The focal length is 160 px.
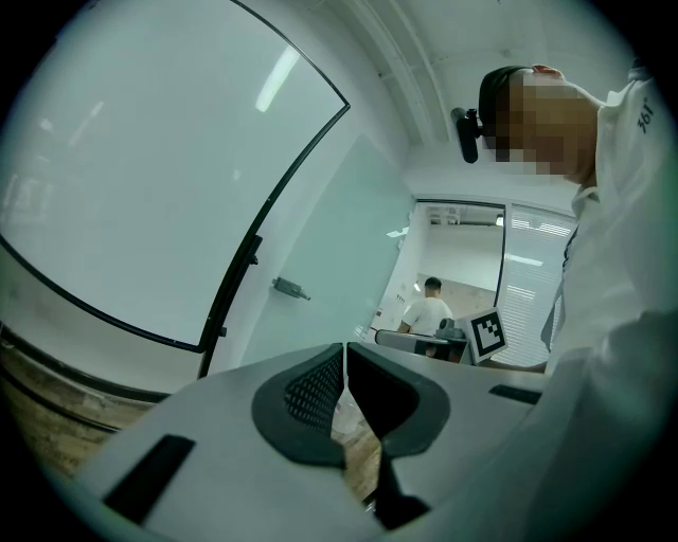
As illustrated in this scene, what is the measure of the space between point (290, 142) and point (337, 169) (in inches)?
16.18

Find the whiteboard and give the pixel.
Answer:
[139, 160]

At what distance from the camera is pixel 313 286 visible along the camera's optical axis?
119.3 cm

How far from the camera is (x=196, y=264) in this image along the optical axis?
65.8cm

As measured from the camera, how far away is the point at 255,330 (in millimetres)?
965

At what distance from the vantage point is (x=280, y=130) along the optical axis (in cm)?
77.7

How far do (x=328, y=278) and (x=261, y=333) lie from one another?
25.49 inches

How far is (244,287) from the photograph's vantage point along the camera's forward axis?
2.843ft

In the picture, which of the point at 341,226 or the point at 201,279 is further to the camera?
the point at 341,226

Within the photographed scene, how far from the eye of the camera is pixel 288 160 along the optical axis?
0.872 m

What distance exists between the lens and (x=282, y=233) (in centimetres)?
96.6

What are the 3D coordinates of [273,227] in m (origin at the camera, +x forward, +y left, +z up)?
(0.918, 0.402, 0.247)

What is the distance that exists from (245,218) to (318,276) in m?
0.644

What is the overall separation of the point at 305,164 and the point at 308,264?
2.271 ft

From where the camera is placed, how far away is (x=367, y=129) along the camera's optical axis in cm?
122.8

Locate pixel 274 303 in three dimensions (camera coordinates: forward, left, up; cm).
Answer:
(102.7, 44.1, -24.4)

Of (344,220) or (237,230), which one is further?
(344,220)
